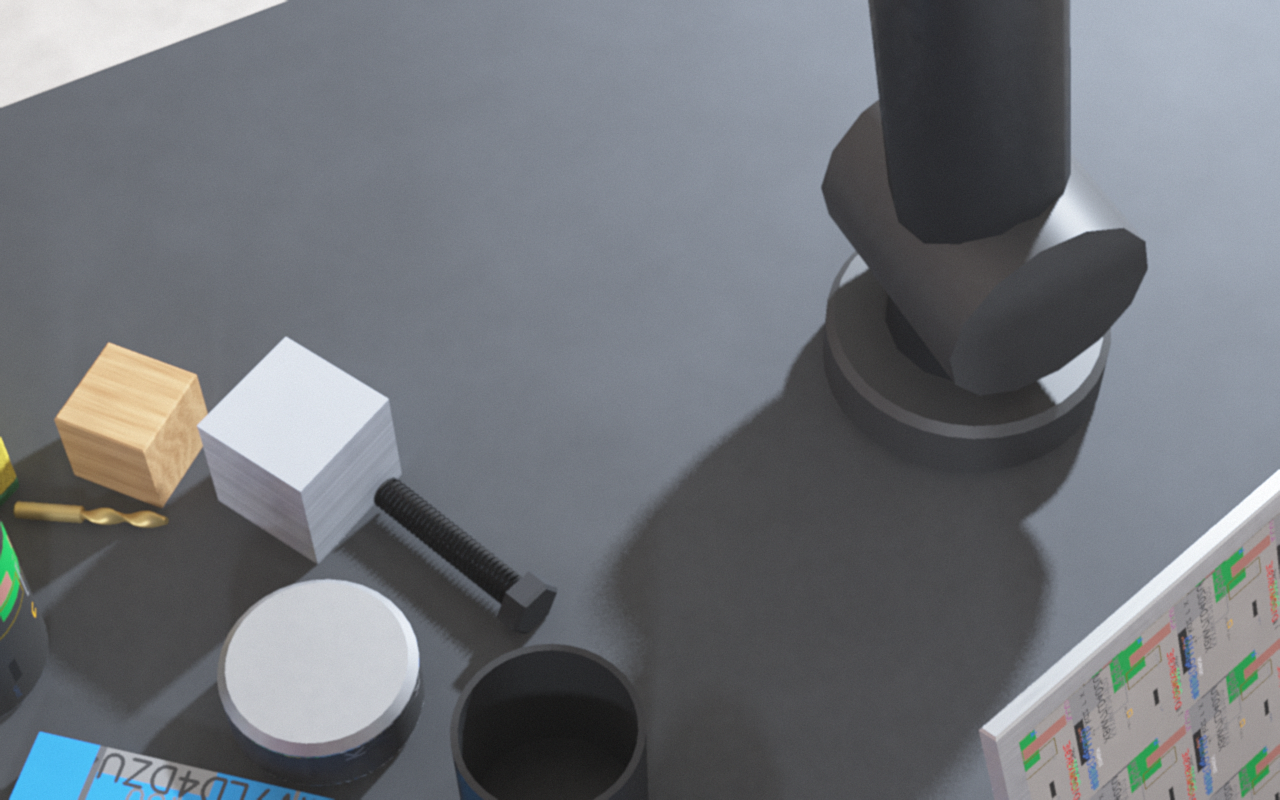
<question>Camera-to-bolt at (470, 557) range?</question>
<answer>42.2 in from the camera.</answer>
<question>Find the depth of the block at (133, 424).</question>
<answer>The camera is 42.7 in from the block at (133, 424).</answer>
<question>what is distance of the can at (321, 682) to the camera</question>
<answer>40.1 in from the camera.</answer>
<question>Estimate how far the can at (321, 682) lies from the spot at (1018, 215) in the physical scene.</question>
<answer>Close to 13.7 in.</answer>
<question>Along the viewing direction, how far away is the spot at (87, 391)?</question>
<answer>43.1 in from the camera.</answer>
